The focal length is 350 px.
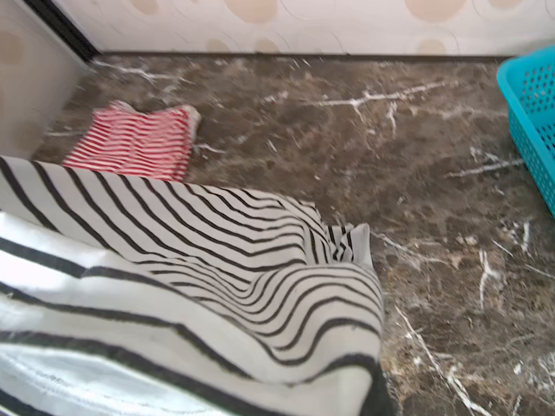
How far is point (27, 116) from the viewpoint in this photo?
2.688ft

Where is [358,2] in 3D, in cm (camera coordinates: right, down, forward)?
(14.0, -33.6, 56.3)

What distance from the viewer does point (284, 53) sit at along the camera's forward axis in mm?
711

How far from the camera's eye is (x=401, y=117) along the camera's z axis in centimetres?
54.0

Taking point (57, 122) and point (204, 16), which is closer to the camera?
point (204, 16)

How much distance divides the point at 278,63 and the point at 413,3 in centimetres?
27.5

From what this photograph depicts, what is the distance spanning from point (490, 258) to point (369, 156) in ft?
0.735

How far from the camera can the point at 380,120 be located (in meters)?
0.552

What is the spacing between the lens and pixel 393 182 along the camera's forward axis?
0.501 meters

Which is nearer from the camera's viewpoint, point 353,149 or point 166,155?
point 353,149

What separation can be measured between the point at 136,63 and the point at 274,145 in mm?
402

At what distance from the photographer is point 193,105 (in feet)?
2.286

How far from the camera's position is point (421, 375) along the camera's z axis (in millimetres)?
398

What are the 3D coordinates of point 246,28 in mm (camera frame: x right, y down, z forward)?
(-58, -338, 696)

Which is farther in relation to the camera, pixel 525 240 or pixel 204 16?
pixel 204 16

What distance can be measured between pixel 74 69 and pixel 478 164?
0.892 m

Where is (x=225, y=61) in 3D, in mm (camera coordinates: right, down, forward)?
(-99, -281, 723)

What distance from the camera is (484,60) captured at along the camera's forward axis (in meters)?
0.536

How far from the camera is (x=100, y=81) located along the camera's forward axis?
31.79 inches

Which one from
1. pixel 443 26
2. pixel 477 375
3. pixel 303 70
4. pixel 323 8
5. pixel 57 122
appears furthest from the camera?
pixel 57 122

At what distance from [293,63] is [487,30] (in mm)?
360

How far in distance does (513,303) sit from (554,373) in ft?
0.252

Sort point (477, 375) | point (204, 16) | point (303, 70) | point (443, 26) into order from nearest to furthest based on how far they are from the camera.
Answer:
point (477, 375)
point (443, 26)
point (303, 70)
point (204, 16)
